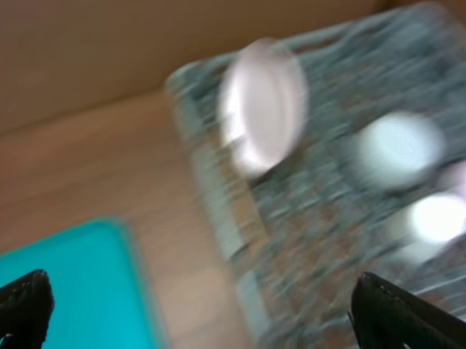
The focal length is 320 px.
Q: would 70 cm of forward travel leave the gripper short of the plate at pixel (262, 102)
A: no
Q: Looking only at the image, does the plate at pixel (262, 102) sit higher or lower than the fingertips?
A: higher
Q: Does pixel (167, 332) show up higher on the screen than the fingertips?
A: no
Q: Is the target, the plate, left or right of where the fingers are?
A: right
